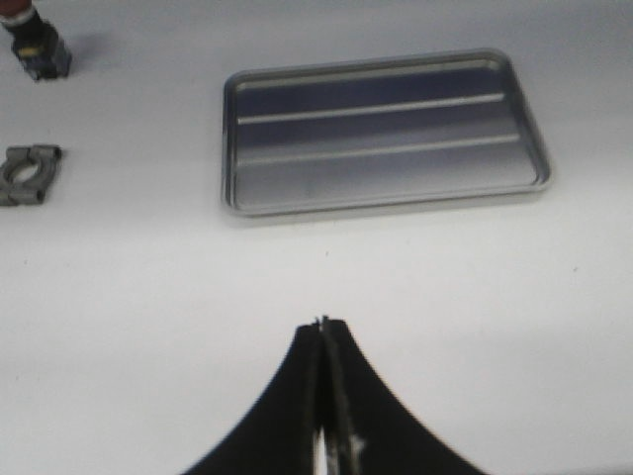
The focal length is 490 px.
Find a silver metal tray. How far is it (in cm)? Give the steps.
Location: (427, 128)
Endpoints: (224, 146), (531, 118)
Size in the image = √((531 - 224)² + (146 - 118)²) = 308 px
True size ≈ 23.4 cm
Distance from the camera = focal length · true size / size in the image = 490 · 23.4 / 308 = 37.2 cm
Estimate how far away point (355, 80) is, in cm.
40.9
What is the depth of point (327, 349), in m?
0.097
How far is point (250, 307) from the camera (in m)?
0.313
